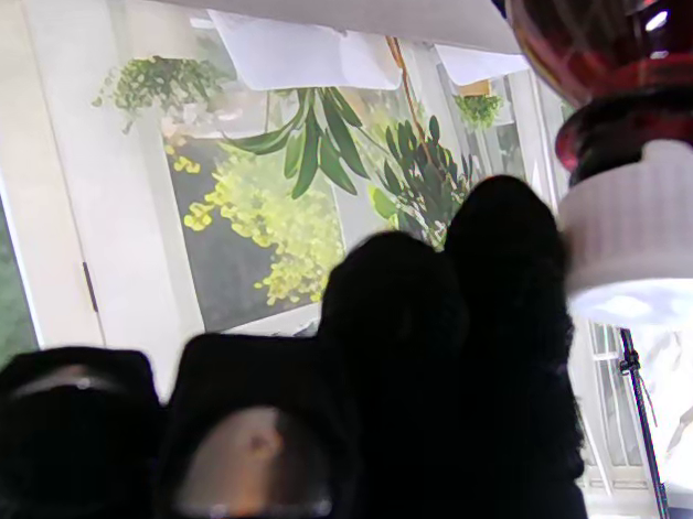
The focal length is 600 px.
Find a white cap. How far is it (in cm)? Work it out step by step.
Position in the image: (678, 222)
Edges: (675, 141), (675, 326)
Apparent size = 326 − 141 = 185 px
Physical size ≈ 3.4 cm
Distance = focal length × physical size / apparent size = 600 × 3.4 / 185 = 11.0 cm
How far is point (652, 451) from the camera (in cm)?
124.4
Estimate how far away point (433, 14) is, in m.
0.705
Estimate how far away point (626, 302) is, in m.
0.113
